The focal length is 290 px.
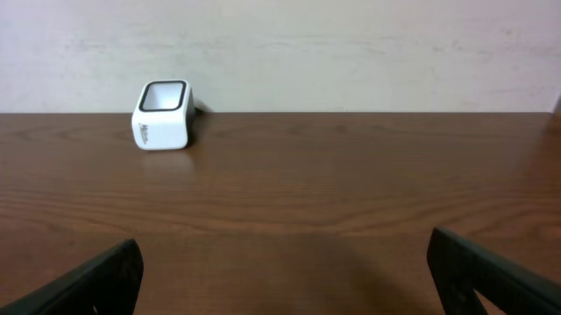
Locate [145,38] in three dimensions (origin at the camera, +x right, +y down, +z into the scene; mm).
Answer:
(-256, -226, 544)

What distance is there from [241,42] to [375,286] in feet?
1.530

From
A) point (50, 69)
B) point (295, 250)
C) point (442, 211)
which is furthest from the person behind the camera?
point (50, 69)

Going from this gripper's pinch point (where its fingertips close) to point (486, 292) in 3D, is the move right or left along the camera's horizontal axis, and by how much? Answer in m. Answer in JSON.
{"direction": "right", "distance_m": 0.052}

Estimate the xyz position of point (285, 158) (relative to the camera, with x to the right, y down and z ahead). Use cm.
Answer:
(1.2, 0.4, 45.0)

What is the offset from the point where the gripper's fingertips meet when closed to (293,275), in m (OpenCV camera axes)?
(0.015, 0.079, 0.176)

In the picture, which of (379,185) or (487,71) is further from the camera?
(487,71)

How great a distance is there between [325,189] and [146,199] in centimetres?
23.6

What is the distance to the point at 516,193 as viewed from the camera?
1.198ft

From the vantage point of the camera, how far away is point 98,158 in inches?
18.16

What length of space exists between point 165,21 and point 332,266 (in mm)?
511

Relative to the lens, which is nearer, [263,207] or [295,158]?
[263,207]

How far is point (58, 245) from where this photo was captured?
1.010 feet

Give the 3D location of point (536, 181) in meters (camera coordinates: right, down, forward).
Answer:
(0.354, 0.035, 0.386)

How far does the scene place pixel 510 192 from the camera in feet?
1.205

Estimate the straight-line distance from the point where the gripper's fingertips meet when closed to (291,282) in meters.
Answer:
0.189

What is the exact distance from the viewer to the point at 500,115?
57.9 cm

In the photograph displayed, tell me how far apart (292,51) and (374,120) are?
0.212 metres

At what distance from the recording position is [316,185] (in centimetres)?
38.8

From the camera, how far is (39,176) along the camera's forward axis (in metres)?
0.422

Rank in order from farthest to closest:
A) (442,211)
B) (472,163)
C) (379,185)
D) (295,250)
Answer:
1. (472,163)
2. (379,185)
3. (442,211)
4. (295,250)

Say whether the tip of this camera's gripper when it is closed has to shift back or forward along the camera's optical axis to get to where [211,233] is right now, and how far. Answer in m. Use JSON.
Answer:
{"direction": "forward", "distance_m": 0.225}

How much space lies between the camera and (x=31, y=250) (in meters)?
0.303

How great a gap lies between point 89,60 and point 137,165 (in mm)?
294

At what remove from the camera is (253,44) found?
0.541 m

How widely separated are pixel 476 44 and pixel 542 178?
275 mm

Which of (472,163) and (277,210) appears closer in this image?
(277,210)
